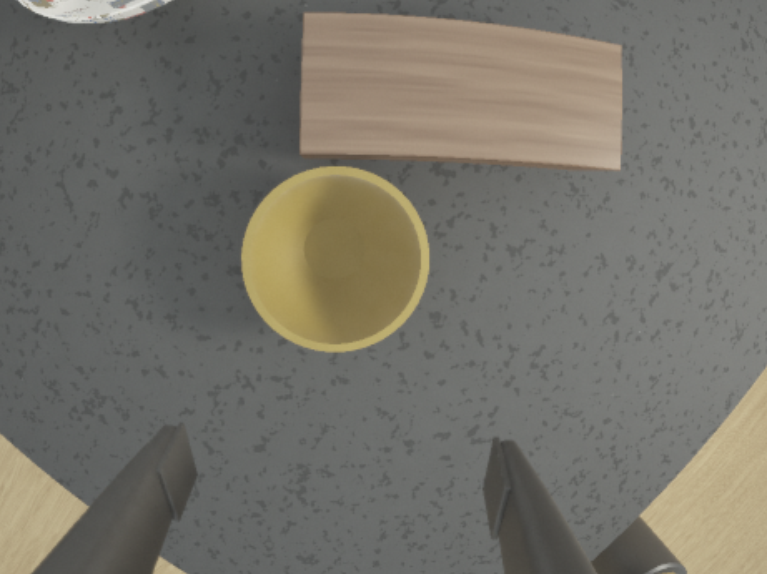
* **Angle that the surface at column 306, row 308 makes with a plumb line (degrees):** 31 deg
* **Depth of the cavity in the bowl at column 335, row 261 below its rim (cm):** 5.3 cm
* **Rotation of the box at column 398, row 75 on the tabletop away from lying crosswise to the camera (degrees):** 1 deg
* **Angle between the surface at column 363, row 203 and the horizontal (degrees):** 55 deg
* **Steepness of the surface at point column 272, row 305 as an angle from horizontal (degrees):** 76 deg
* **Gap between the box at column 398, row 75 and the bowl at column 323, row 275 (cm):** 0.6 cm
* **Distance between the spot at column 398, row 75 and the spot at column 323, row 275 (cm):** 13.9 cm
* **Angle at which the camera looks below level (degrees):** 77 deg
